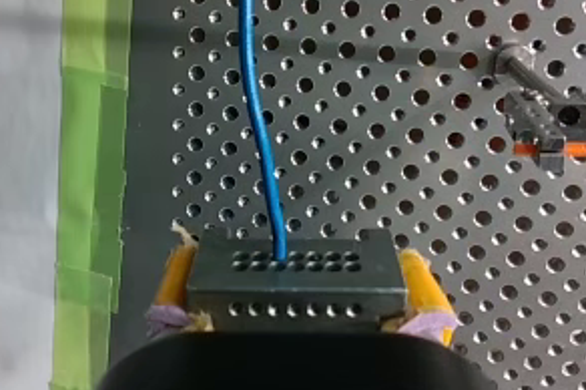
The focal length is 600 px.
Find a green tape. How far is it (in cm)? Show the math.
Pixel: (89, 121)
Opposite edges: (61, 159), (124, 161)
Span in pixels = sqrt((124 - 61)^2 + (161 - 159)^2) = 63 px
True span: about 3.9 cm
Distance from the camera = focal length * true span / span in pixels = 600 * 3.9 / 63 = 37.1 cm
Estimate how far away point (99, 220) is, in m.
0.37
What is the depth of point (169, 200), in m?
0.35
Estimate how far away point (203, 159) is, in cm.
34.2
